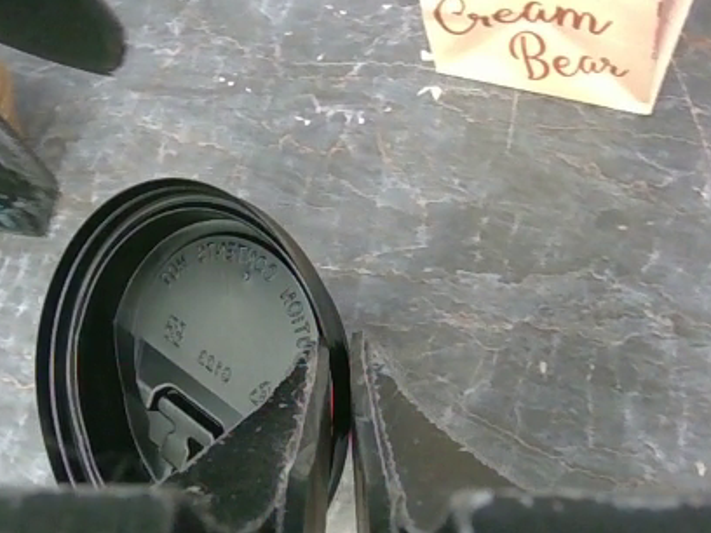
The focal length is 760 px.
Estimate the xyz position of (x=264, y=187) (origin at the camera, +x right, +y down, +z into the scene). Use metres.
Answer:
(-0.050, -0.043, 0.409)

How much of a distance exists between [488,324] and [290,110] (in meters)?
0.170

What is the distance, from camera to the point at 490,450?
32.2cm

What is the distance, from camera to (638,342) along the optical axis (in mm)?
322

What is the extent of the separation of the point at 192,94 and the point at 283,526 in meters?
0.409

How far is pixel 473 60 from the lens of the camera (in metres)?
0.382

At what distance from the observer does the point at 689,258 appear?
1.081 feet

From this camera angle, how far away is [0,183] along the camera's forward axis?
136mm

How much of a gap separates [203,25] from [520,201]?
23.7 cm

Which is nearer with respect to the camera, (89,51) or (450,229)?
(89,51)

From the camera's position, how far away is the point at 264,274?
162 millimetres

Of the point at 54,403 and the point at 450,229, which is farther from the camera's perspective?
the point at 450,229

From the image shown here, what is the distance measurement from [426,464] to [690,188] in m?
0.299

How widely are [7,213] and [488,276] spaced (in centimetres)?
24.8

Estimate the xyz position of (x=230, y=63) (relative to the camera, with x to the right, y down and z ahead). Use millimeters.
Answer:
(-75, -121, 451)

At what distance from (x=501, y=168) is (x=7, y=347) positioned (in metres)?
0.285

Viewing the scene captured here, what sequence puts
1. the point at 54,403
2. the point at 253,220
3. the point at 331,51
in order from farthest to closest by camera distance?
the point at 331,51 > the point at 54,403 > the point at 253,220

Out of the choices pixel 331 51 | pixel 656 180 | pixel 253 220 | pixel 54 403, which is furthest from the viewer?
pixel 331 51

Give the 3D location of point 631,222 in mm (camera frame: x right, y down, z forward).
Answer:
(126, -20, 343)

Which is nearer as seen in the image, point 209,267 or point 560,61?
point 209,267

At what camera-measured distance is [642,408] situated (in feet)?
1.022

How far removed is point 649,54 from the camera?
32.1 centimetres

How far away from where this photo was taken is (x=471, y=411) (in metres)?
0.331
